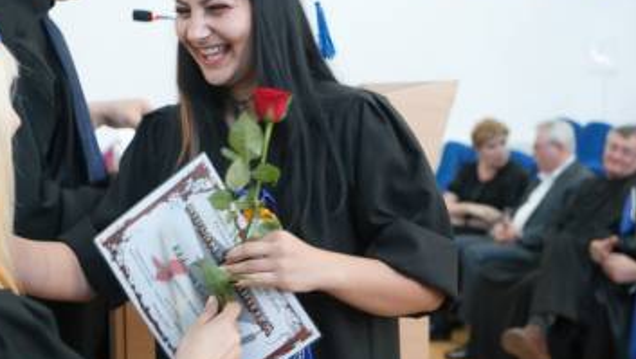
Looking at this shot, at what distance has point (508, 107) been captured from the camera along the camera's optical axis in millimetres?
9064

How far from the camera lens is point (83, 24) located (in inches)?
316

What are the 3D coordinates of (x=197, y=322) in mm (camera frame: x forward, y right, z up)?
(1356, -175, -206)

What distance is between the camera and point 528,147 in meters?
9.03

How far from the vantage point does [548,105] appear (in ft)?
29.9

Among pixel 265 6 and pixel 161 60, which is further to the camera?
pixel 161 60

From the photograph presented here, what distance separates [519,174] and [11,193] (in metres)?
5.49

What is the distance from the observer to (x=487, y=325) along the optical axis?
17.3 feet

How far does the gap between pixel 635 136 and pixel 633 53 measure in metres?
4.34

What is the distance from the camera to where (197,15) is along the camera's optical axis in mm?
1575

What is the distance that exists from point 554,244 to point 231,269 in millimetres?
3758

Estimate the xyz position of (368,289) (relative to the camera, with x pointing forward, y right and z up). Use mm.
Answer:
(1456, 77, -169)

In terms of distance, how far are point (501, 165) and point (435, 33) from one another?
9.09 feet

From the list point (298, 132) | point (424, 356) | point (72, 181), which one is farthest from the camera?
point (424, 356)

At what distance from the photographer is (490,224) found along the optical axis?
20.2ft

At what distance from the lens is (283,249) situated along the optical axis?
1357 millimetres

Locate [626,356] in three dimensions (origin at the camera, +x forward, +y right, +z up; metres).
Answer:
(4.54, 1.46, -0.84)

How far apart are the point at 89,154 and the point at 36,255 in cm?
36

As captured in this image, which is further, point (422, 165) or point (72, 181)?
point (72, 181)

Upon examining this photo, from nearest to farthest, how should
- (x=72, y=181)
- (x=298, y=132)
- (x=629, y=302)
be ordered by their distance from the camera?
(x=298, y=132) < (x=72, y=181) < (x=629, y=302)

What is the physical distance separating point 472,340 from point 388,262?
4.13m

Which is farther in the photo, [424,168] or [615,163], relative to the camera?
[615,163]

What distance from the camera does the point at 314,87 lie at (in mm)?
1613
